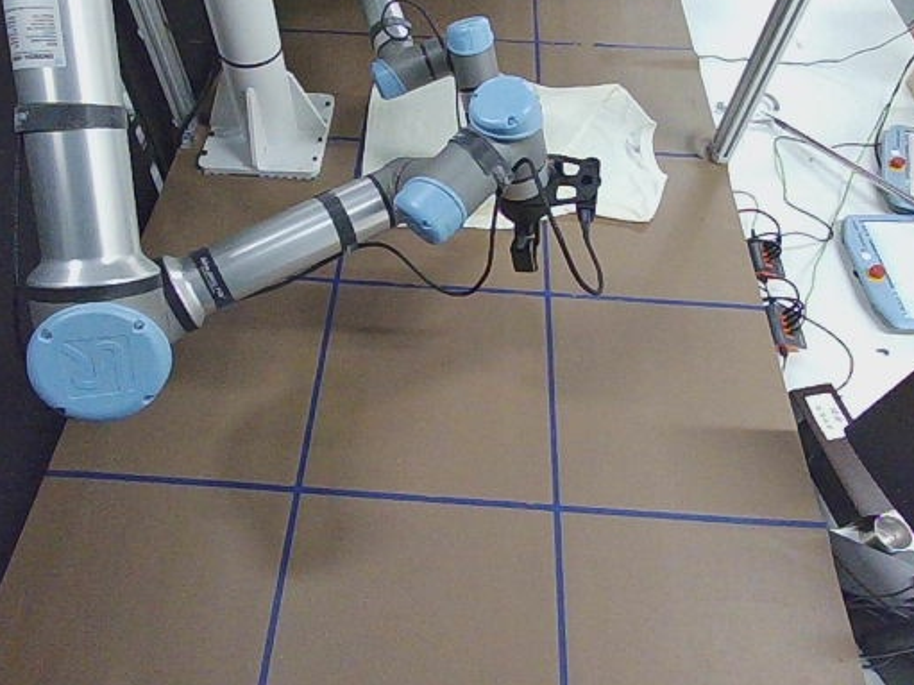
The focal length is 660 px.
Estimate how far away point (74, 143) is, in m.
0.567
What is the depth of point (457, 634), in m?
0.906
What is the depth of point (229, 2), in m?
1.165
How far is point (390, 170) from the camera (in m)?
0.823
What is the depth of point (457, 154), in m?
0.714
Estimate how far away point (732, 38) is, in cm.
187.8
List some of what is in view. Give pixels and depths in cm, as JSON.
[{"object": "white power strip box", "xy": [825, 408], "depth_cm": 113.9}, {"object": "silver metal cup", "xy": [889, 526], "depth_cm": 106.9}]
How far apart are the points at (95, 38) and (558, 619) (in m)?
0.883
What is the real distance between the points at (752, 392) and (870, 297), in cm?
43.8
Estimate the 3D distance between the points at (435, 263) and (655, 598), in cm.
67.3
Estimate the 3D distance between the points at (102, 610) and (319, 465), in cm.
35.2
